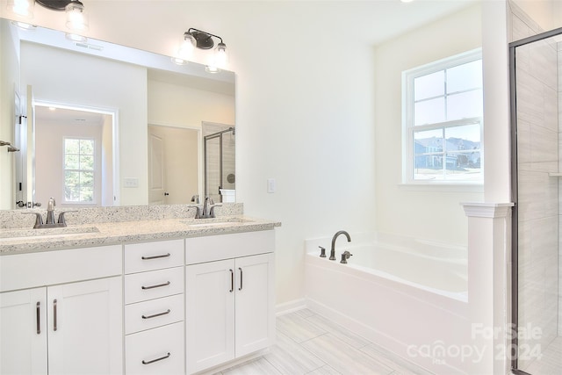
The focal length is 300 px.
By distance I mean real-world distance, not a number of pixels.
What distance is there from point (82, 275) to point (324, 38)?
8.93 ft

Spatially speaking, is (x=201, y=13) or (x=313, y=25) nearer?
(x=201, y=13)

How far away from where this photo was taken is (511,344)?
1.67m

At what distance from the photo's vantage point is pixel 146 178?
205cm

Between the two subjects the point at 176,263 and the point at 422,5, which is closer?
the point at 176,263

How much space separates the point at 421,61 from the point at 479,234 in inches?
78.4

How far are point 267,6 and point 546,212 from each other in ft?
8.48

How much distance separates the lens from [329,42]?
2918 mm

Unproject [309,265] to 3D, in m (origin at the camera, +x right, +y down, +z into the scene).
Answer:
(0.26, 0.72, 2.75)

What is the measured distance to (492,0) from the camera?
5.60 ft

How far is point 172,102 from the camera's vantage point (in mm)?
2174

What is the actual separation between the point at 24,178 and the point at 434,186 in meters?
3.10

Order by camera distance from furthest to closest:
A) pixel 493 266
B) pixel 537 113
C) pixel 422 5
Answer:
pixel 422 5 → pixel 537 113 → pixel 493 266

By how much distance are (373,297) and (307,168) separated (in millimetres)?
1241

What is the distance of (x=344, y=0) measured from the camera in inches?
97.3

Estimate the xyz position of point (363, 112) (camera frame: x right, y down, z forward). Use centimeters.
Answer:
(90, -81, 323)

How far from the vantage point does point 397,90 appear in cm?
311

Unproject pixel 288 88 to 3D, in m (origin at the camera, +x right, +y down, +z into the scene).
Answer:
(0.07, -0.89, 2.68)

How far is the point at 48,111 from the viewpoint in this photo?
1.77m

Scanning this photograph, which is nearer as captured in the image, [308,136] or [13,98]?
[13,98]

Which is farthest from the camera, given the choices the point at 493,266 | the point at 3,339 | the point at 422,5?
the point at 422,5

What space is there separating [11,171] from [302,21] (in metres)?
2.46

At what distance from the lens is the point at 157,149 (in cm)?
210
